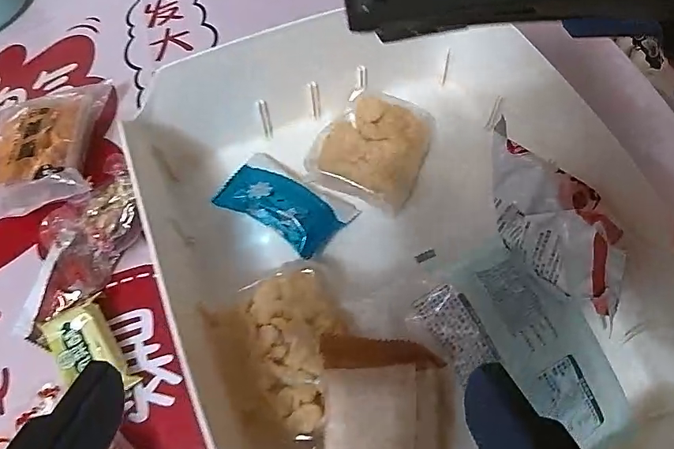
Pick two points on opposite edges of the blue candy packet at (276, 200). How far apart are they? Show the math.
Physical size ≈ 7.5 cm
Edges: (233, 174), (333, 235)
Size in the image = √((333 − 233)² + (235 − 174)²) = 117 px
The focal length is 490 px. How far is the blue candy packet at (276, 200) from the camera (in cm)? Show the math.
Distance from the camera = focal length × physical size / size in the image = 490 × 7.5 / 117 = 31.4 cm
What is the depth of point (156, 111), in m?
0.288
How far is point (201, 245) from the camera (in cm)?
30.2
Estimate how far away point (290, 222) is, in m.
0.286
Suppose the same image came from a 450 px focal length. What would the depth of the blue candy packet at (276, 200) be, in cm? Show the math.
Distance from the camera = focal length × physical size / size in the image = 450 × 7.5 / 117 = 28.8 cm
